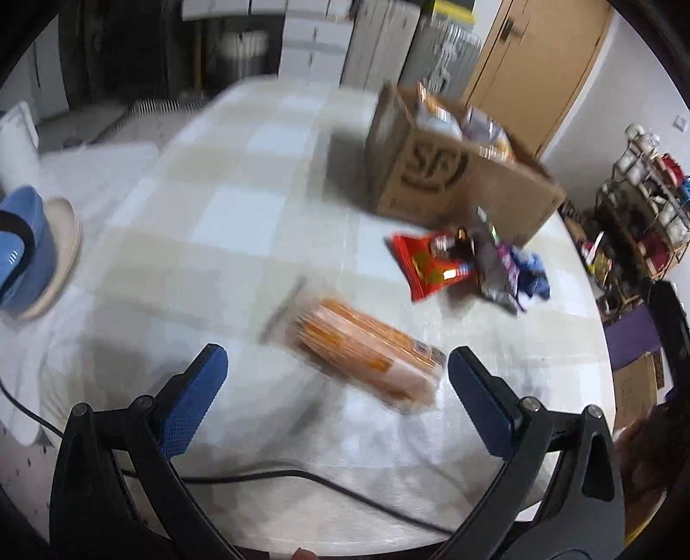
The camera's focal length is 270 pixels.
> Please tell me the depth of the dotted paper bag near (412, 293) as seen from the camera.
Not in view.
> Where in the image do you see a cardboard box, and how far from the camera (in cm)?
(457, 181), 25.2 centimetres
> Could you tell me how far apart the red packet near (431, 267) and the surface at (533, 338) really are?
19.5 centimetres.
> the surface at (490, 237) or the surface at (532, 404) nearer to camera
The surface at (532, 404).
